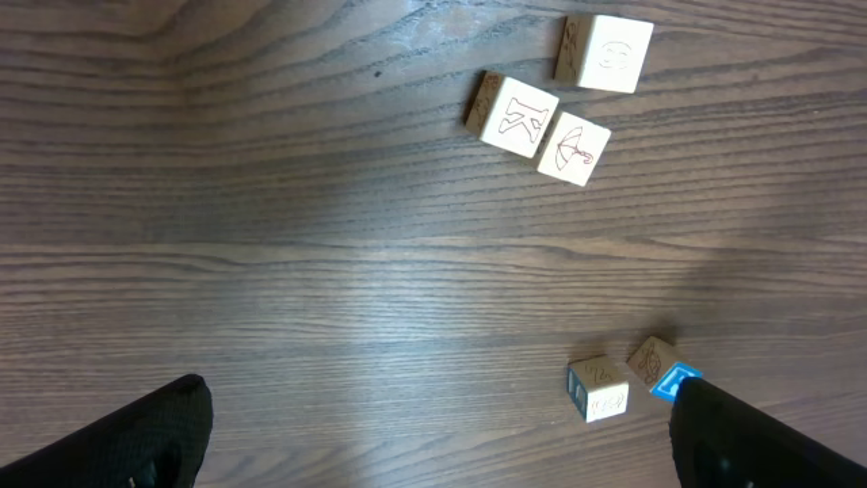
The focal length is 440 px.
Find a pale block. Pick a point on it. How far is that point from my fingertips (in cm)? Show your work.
Where the fingertips would meet: pixel (431, 400), depth: about 9.5 cm
Pale block: pixel (510, 117), depth: about 20.0 cm
Forward = object depth - fingertip depth = 20.0 - 9.5 = 10.5 cm
Right of the fingertips: about 3.5 cm
Down from the fingertips: about -9.2 cm
Total distance = sqrt(forward^2 + right^2 + down^2) = sqrt(10.5^2 + 3.5^2 + (-9.2)^2) = 14.4 cm
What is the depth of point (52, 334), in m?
0.234
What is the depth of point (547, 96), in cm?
20.0
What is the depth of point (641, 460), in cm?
39.3
